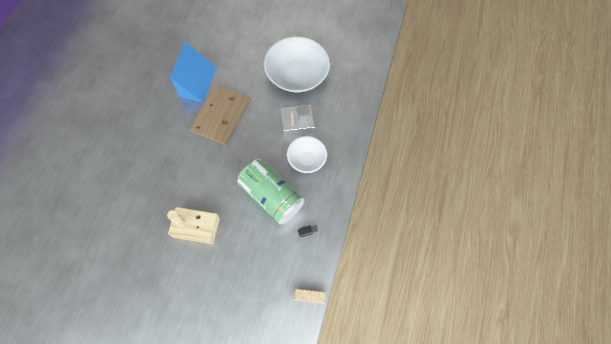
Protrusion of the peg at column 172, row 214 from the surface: 57 mm
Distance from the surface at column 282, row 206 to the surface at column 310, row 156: 149 mm
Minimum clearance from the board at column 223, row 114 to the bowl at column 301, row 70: 57 mm
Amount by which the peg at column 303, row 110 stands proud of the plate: 20 mm
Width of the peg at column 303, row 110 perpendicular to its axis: 27 mm
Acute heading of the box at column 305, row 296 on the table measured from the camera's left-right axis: 6°
